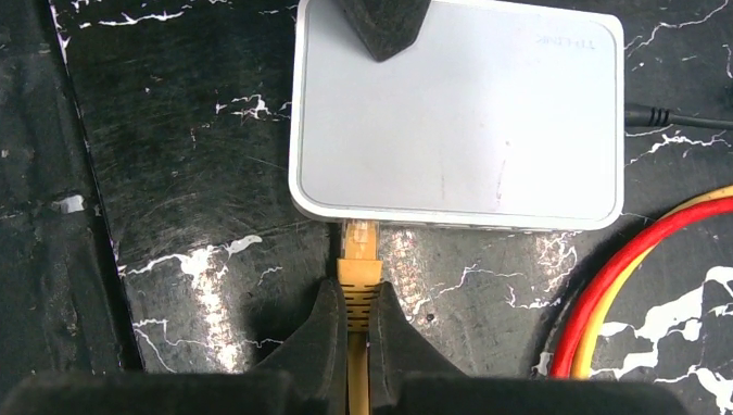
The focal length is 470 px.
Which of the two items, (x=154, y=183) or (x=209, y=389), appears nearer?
(x=209, y=389)

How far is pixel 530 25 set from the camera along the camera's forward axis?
14.7 centimetres

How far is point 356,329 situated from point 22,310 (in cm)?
10.4

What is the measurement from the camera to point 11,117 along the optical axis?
147 mm

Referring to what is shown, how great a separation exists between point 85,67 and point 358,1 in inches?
3.62

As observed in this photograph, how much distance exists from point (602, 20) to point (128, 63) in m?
0.15

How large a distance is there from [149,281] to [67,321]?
0.090 feet

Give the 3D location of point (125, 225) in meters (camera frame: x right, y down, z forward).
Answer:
(-0.076, 0.006, 0.147)

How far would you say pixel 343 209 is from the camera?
0.14 metres

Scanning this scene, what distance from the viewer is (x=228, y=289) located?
148 millimetres

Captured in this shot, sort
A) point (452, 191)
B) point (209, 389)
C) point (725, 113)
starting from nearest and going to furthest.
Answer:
point (209, 389) < point (452, 191) < point (725, 113)

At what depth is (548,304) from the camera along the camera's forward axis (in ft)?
0.53

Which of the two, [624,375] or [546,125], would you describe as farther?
[624,375]

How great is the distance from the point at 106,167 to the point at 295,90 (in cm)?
6.6

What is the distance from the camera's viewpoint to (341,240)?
6.07 inches

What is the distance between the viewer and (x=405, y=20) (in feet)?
0.42

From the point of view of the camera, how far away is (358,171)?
13.5 centimetres

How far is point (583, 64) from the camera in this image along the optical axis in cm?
14.8

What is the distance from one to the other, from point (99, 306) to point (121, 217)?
29mm

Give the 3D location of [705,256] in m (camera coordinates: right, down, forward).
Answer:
(0.126, 0.018, 0.173)

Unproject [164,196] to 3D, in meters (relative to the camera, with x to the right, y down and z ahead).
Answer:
(-0.064, -0.003, 0.149)

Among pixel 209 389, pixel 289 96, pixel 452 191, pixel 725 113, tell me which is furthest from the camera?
pixel 725 113
